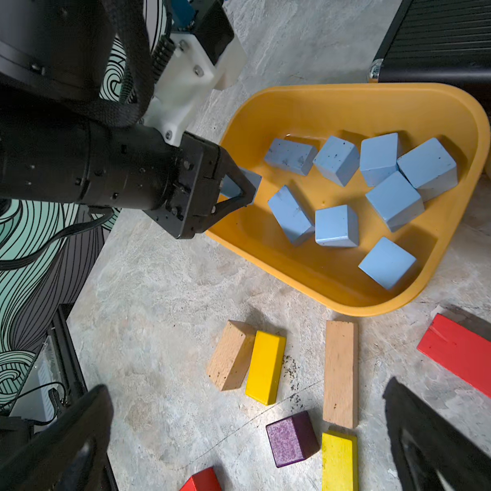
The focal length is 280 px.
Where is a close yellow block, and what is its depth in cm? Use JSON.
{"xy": [268, 345], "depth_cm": 27.0}
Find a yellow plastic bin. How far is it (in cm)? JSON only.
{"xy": [304, 113], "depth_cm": 29.8}
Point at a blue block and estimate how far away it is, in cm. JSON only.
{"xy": [388, 261], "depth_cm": 21.0}
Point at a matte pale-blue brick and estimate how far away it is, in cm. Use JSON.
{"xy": [336, 229], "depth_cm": 24.1}
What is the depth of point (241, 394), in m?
0.29
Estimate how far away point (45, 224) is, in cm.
55.9
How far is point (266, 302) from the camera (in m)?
0.30
